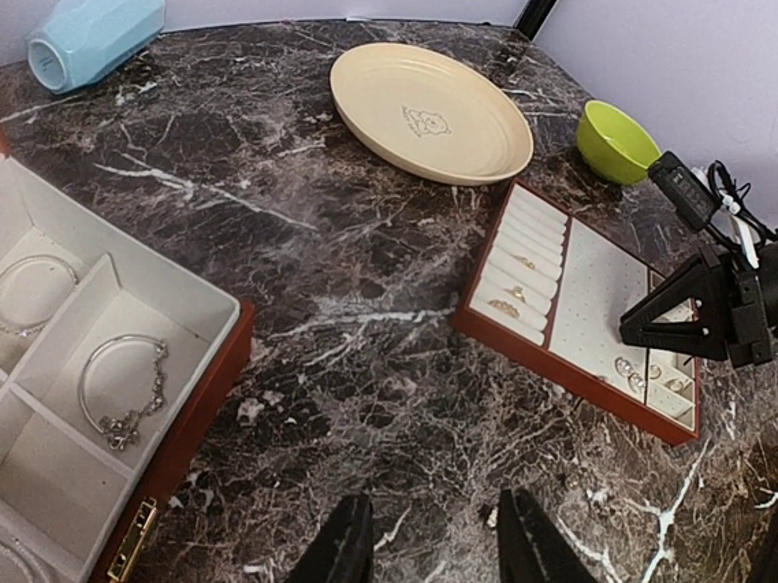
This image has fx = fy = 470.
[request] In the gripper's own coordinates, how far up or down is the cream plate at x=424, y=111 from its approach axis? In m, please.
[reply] Up 0.043 m.
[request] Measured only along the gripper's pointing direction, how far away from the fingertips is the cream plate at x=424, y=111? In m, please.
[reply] About 0.394 m.
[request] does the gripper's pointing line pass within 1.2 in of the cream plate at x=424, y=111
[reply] No.
